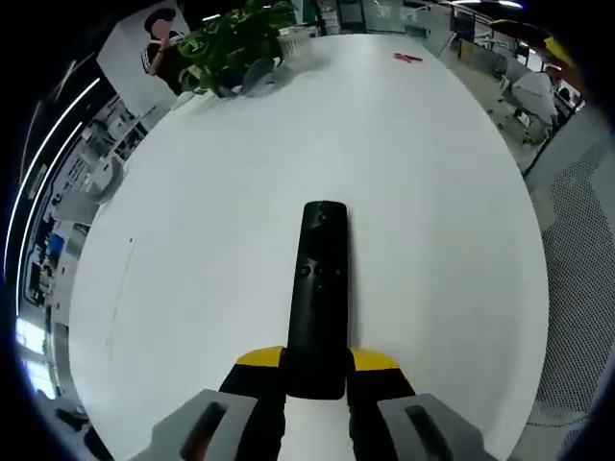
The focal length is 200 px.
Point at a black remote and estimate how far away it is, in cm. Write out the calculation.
Position in the image: (320, 287)
Endpoints: (292, 296), (347, 304)
Size in pixels = sqrt((347 - 292)^2 + (304 - 296)^2) = 56 px
Physical size: about 3.6 cm
Depth = focal length * physical size / size in pixels = 200 * 3.6 / 56 = 12.9 cm
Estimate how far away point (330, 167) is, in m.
0.213
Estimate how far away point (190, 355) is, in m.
0.155
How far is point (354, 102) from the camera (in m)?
0.269
